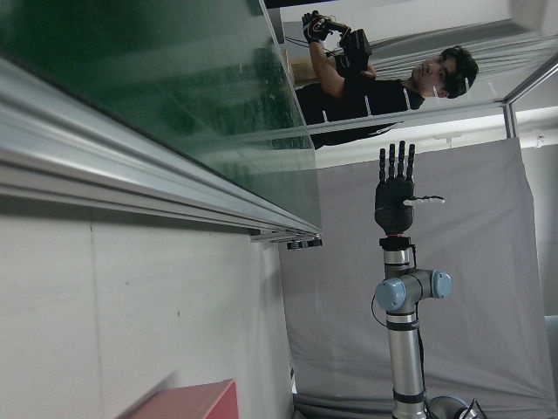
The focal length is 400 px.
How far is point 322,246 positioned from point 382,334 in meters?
0.387

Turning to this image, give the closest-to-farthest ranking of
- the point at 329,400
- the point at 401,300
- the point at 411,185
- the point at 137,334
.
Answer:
the point at 137,334, the point at 401,300, the point at 411,185, the point at 329,400

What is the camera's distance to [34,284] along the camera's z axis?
1.155ft

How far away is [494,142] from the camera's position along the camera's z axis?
1.480 meters

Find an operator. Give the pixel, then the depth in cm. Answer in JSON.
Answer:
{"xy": [375, 83], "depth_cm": 174.8}

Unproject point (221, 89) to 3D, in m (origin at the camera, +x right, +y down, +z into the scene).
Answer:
(-0.039, -0.080, 0.269)

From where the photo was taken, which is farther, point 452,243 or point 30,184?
point 452,243

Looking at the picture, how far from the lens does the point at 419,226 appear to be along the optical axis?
1506mm

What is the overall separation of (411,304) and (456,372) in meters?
0.603

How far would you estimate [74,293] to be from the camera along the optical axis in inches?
15.78

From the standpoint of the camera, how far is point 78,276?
410 millimetres

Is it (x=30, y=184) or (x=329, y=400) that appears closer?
(x=30, y=184)

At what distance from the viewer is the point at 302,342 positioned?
1.525m

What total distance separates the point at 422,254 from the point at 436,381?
45.4cm

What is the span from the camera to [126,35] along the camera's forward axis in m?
0.147

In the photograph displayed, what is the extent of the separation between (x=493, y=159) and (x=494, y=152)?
26 mm

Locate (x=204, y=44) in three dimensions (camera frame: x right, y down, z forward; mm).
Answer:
(-46, -99, 241)

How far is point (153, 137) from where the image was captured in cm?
16.1
